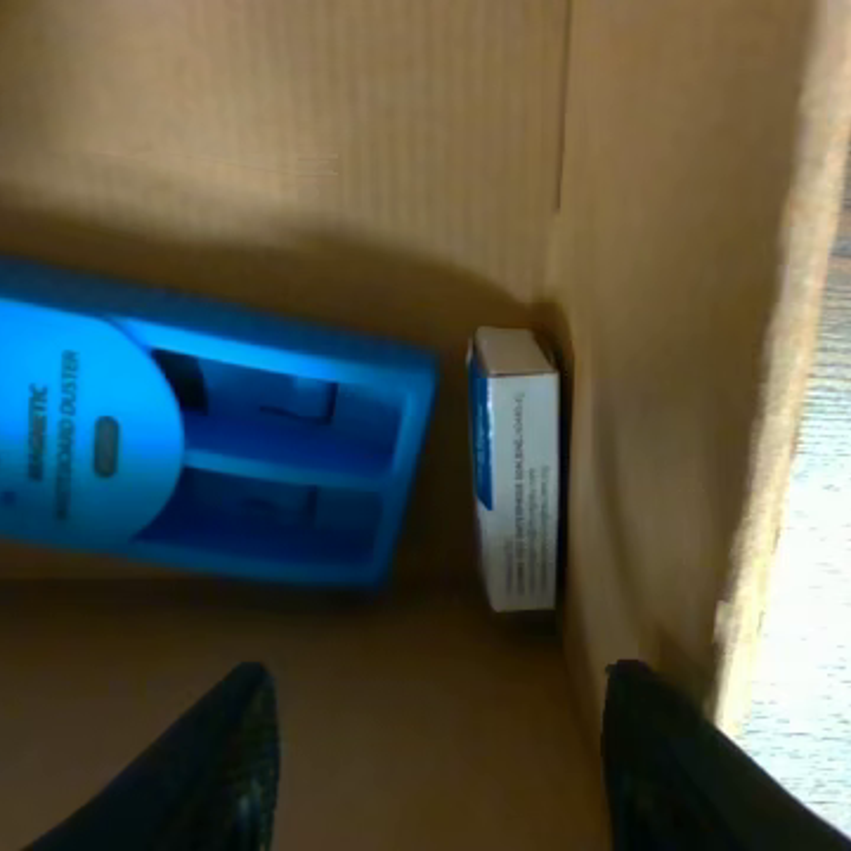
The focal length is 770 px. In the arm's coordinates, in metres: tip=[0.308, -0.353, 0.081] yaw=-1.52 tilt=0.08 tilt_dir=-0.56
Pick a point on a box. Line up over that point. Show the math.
Box: pixel (514, 377)
Spot straight below the gripper: (430, 456)
Gap right in the picture: about 0.015 m
Gap up in the picture: about 0.022 m
Picture right, in the arm's axes = (cos(yaw), sin(yaw)) = (cos(-1.52), sin(-1.52)) = (0.051, -0.999)
Picture up, in the arm's axes = (-sin(yaw), cos(yaw)) = (0.999, 0.051)
Move = gap right * picture right + gap up * picture up = 0.015 * (0.051, -0.999) + 0.022 * (0.999, 0.051) = (0.023, -0.014) m
Target = tip + move = (0.308, -0.353) + (0.023, -0.014) = (0.331, -0.367) m
Length of the move = sqrt(0.023^2 + (-0.014)^2) = 0.027 m
Lined up already (within 0.02 m)? 0.027 >= 0.02, so no
